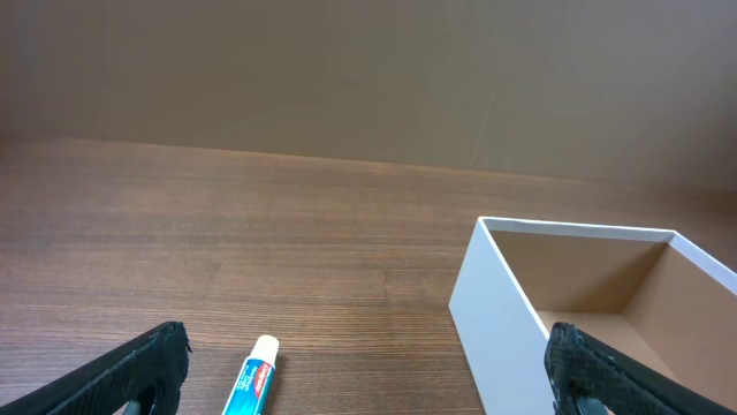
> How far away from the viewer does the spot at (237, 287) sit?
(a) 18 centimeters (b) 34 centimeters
b
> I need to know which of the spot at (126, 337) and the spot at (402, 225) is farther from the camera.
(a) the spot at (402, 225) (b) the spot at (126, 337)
a
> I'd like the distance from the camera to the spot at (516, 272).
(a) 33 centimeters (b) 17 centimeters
a
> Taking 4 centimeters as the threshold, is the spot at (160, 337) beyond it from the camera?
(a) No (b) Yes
b
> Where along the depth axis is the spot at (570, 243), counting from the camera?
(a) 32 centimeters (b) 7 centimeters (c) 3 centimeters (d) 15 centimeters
a
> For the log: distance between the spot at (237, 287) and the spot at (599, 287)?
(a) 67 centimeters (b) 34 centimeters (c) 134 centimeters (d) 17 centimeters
b
